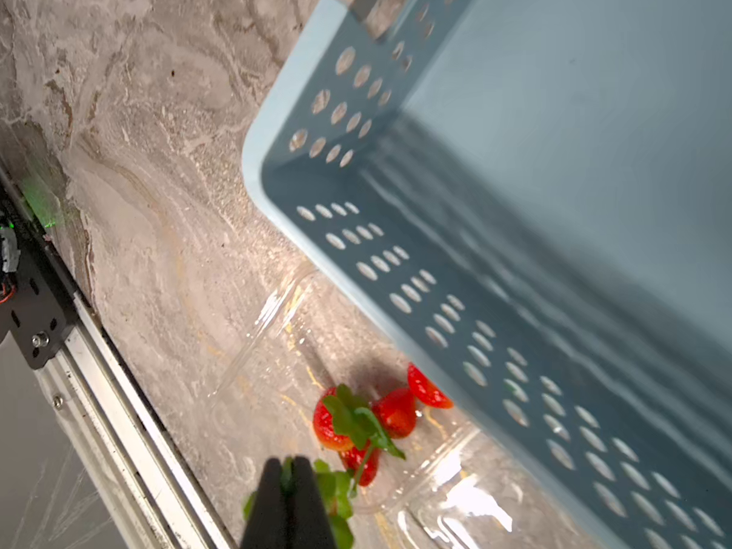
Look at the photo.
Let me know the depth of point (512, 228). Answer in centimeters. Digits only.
19.5
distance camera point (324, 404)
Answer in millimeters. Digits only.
208
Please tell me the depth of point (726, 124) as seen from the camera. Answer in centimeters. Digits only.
17.2
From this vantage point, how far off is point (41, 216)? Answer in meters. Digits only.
0.293
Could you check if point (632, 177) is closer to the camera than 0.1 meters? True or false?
False.
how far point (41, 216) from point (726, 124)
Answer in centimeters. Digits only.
41.4
